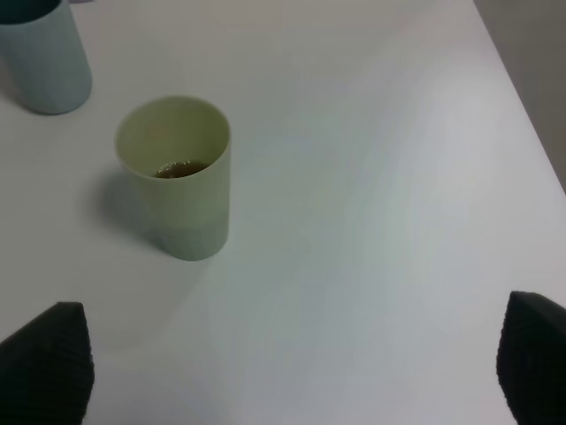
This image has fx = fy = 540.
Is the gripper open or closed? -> open
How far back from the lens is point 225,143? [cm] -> 34.5 centimetres
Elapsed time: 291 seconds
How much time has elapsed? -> 291 seconds
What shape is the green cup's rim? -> round
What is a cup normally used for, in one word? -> drinking
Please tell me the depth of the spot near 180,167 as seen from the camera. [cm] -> 37.7 centimetres
